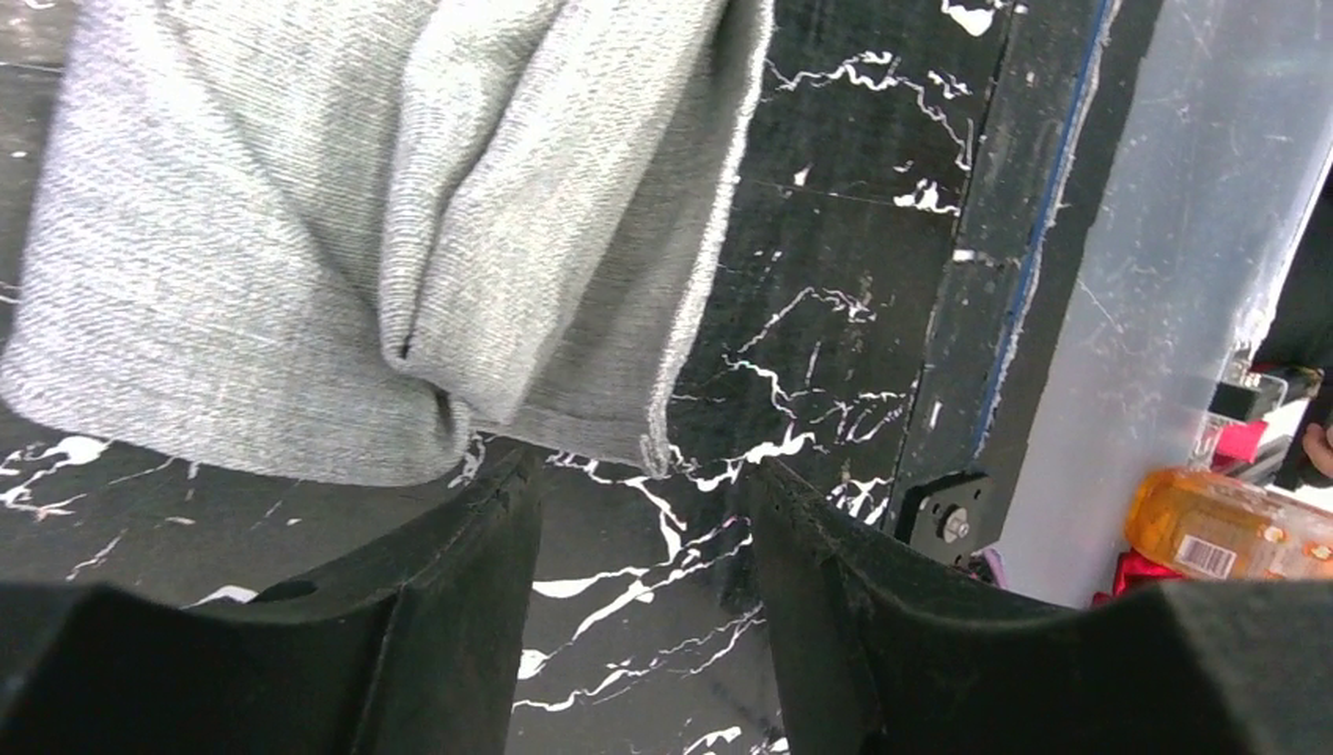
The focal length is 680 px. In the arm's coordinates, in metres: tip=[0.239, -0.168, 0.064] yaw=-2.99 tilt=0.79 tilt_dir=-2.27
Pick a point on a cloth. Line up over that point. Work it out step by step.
Cloth: pixel (359, 315)
Spot straight below the gripper: (589, 429)
Offset right in the image ~ -0.046 m
Offset up in the image ~ 0.034 m
Image right, in the arm's axes = (cos(yaw), sin(yaw)) = (cos(-2.99), sin(-2.99)) = (-0.989, -0.151)
Image up, in the arm's axes = (-sin(yaw), cos(yaw)) = (0.151, -0.989)
Move = offset right * image right + offset up * image up = -0.046 * (-0.989, -0.151) + 0.034 * (0.151, -0.989) = (0.051, -0.027) m
Goal = tip + move = (0.239, -0.168) + (0.051, -0.027) = (0.290, -0.195) m
Length of the move = sqrt(0.051**2 + (-0.027)**2) = 0.058 m
Lined up before the move (within 0.02 m)? 0.058 >= 0.02, so no
